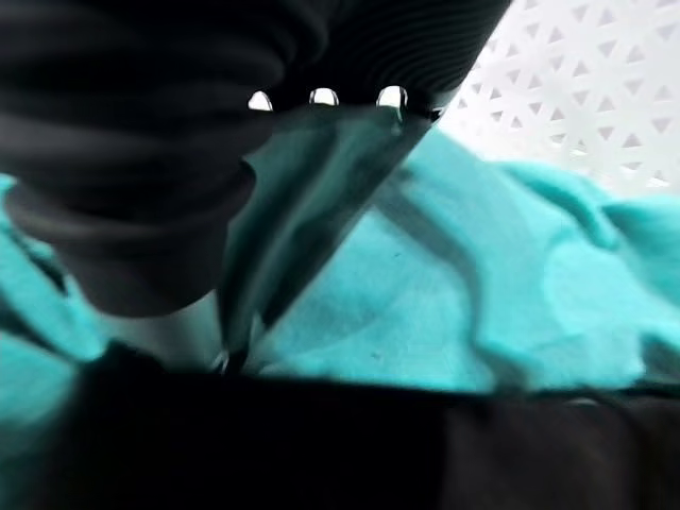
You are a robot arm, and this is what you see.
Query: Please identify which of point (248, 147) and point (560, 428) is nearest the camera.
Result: Point (248, 147)
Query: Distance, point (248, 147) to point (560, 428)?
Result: 107 millimetres
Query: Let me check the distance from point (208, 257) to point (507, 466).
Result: 91 millimetres
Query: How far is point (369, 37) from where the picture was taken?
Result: 81 millimetres
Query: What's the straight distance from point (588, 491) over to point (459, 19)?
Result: 118 millimetres
